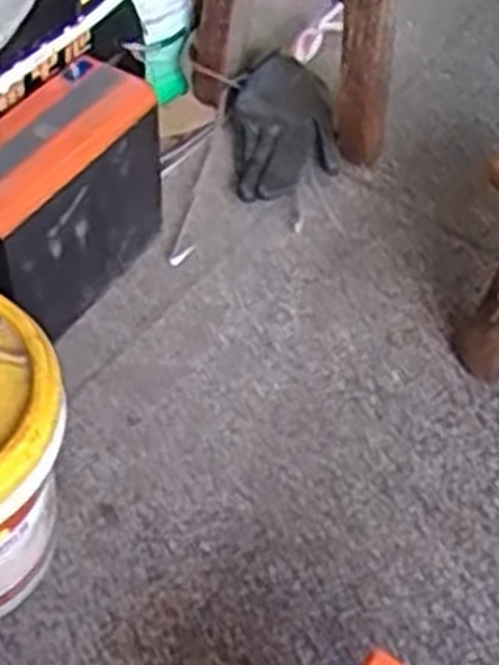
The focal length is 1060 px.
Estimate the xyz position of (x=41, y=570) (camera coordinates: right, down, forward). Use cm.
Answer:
(-14.0, 15.8, 72.0)

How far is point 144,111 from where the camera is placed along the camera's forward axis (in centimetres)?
80.4

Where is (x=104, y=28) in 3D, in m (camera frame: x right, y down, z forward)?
(-0.125, -0.260, 0.885)

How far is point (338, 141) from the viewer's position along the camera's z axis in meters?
1.004

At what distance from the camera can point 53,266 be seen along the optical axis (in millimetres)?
787

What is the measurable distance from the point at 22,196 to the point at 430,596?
0.387m

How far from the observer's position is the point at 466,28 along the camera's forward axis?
117.8 centimetres

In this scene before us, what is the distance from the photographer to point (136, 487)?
77.3 centimetres

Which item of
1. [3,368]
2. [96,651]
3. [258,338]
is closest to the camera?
[3,368]

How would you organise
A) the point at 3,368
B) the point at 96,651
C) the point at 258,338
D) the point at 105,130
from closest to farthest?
the point at 3,368 < the point at 96,651 < the point at 105,130 < the point at 258,338

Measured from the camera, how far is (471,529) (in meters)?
0.764

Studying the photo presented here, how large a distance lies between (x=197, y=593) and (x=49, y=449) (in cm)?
17.8

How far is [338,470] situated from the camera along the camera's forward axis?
790mm

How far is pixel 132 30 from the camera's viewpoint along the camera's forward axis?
0.925 meters

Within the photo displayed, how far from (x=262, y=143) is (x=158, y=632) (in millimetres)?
474

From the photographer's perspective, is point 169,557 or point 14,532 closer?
point 14,532

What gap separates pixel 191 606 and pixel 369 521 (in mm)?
140

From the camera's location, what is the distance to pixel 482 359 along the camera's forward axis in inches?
32.41

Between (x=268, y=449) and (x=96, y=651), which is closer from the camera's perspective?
(x=96, y=651)

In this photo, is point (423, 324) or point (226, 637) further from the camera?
point (423, 324)

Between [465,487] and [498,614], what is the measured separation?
3.70 inches

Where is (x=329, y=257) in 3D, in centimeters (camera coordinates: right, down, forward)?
(6.9, -6.6, 92.5)

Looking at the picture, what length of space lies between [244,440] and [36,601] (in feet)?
0.621
